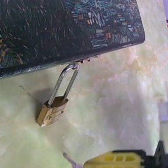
[request] Give me the range from the camera to the small brass padlock at 52,110.
[reply] About 22.2 cm from the camera.
[request] From the camera, how far is the key at 71,161?
[reply] The camera is 26.6 cm from the key at 71,161.
[request] What is the Euclidean distance between the small brass padlock at 52,110 and point 32,123?
[reply] approx 2.7 cm
[request] Report the depth value at point 159,166.
[reply] I'd estimate 23.2 cm.
[request] the depth at point 5,34?
[reply] The camera is 11.7 cm from point 5,34.
[request] Are the camera and point 25,16 separated by more than 7 cm? Write 1 for yes and 0 for no.
[reply] 1
[request] So how far away from us is point 108,8 in this picture?
[reply] The depth is 21.3 cm.
[request] what is distance of point 45,83 to the camera
[reply] About 25.1 cm.
